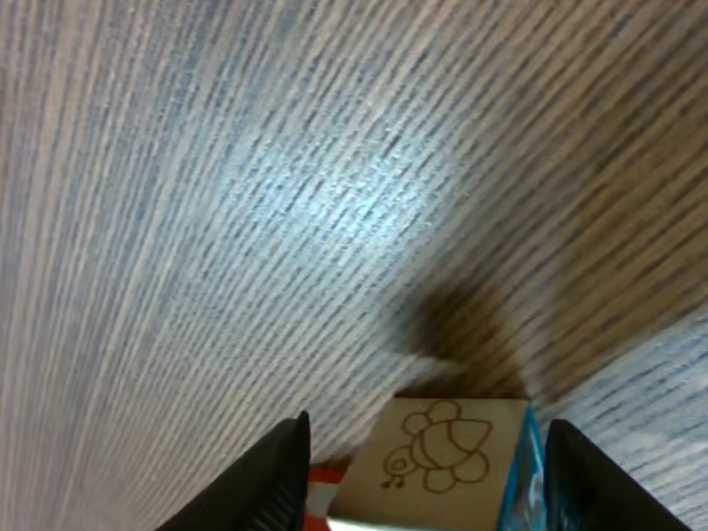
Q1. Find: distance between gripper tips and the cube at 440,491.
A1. 0.3 inches

